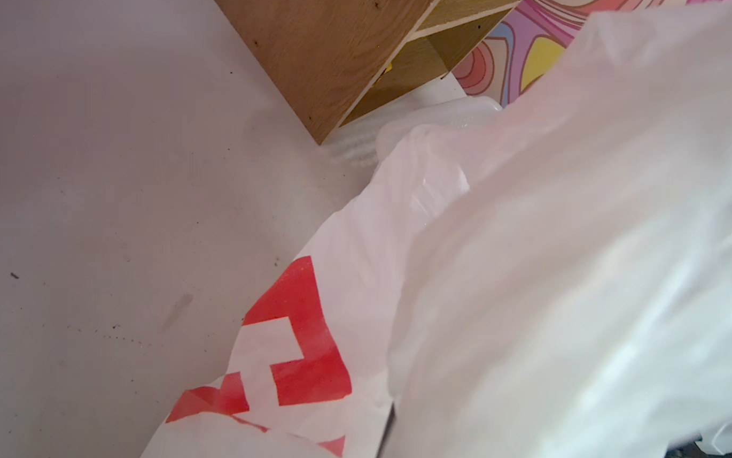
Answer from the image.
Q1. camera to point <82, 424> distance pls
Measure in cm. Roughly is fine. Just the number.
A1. 26

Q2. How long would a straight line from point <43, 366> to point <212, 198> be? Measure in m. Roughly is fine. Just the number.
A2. 0.15

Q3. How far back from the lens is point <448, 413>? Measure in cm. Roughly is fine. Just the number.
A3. 7

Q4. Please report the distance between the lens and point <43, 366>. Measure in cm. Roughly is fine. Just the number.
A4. 26

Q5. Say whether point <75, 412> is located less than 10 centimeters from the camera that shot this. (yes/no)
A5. No

